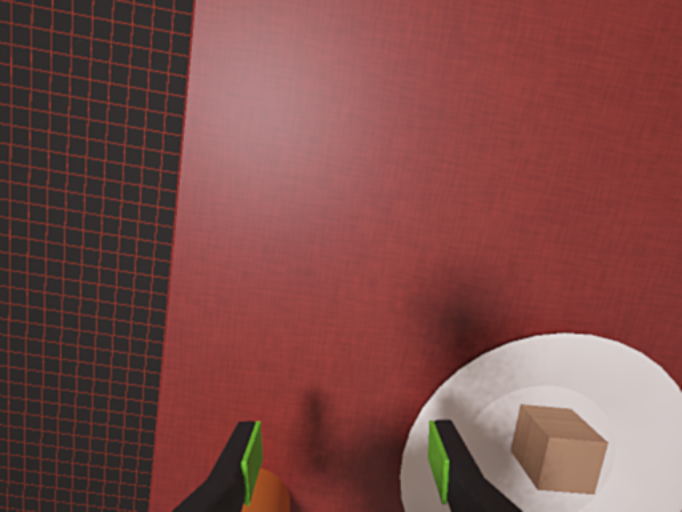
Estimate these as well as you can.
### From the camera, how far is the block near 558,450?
Depth: 17.6 cm.

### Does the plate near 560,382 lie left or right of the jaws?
I'd say right.

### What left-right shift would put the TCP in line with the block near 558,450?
10.7 cm to the right, approximately.

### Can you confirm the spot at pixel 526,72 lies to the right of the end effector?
Yes

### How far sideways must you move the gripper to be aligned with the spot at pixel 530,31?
That's 9.1 cm to the right.

